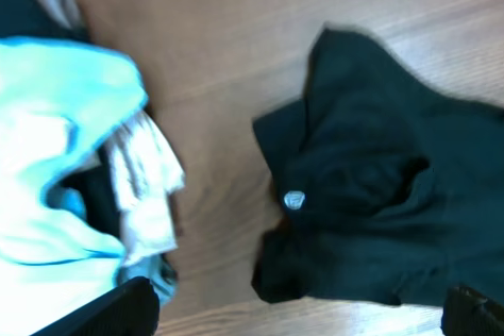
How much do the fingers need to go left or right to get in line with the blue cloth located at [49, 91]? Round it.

To line the gripper up with the blue cloth located at [49, 91], it needs to move 17 centimeters to the left.

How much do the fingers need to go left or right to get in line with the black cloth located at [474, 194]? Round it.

To line the gripper up with the black cloth located at [474, 194], it needs to move 16 centimeters to the right.

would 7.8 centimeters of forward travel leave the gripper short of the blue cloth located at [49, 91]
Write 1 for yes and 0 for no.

1

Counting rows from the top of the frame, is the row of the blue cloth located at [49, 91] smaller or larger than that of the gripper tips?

The row number is smaller for the blue cloth located at [49, 91].

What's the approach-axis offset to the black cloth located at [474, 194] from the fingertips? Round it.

The remaining forward travel before the fingers are even with the black cloth located at [474, 194] is 21 centimeters.

